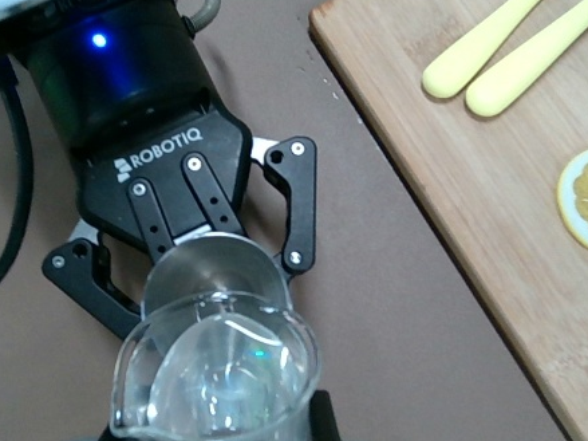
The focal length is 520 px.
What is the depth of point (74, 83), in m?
0.176
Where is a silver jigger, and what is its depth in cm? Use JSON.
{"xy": [212, 274], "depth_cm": 18.1}
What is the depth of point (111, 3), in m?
0.171
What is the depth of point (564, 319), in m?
0.255
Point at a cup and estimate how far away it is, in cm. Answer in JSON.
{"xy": [217, 421], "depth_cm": 12.9}
